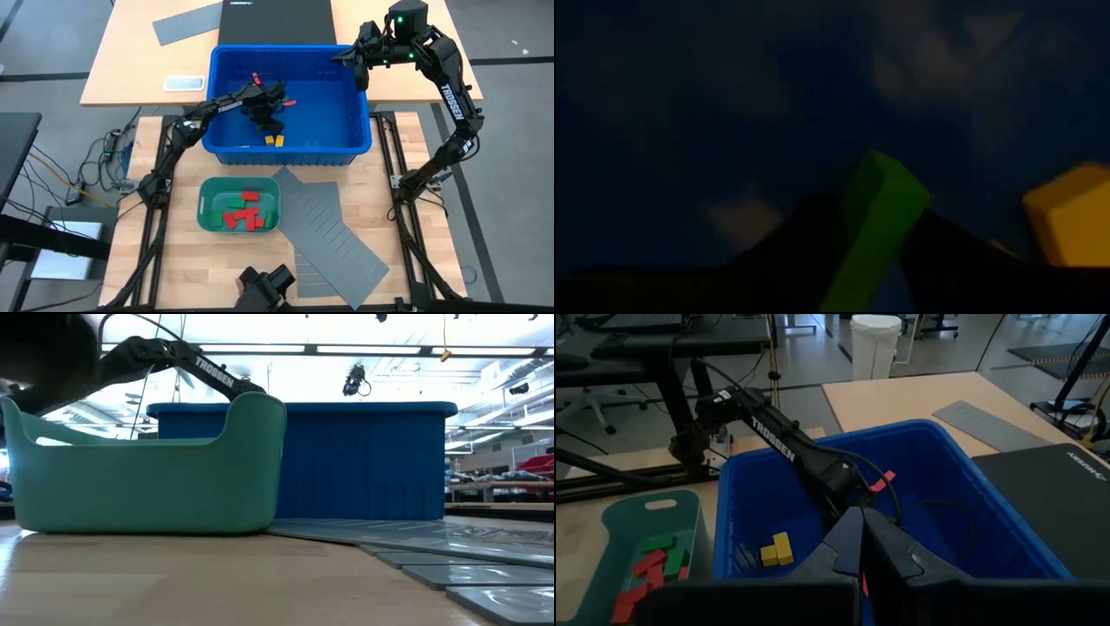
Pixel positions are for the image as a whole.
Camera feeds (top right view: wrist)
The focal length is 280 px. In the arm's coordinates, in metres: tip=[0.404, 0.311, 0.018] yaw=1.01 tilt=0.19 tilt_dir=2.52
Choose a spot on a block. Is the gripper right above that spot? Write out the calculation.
Block: pixel (872, 226)
Where the gripper would land: (860, 207)
Error right in the image ≈ 0.001 m
Error up in the image ≈ 0.003 m
Image right, in the arm's axes = (cos(yaw), sin(yaw)) = (cos(1.01), sin(1.01)) = (0.532, 0.847)
Image up, in the arm's axes = (-sin(yaw), cos(yaw)) = (-0.847, 0.532)
Move = error right * image right + error up * image up = 0.001 * (0.532, 0.847) + 0.003 * (-0.847, 0.532) = (-0.002, 0.002) m
New position = tip + move = (0.404, 0.311) + (-0.002, 0.002) = (0.402, 0.313) m
Length of the move = sqrt((-0.002)^2 + 0.002^2) = 0.003 m
Lined up (within 0.02 m)? 0.003 < 0.02, so yes
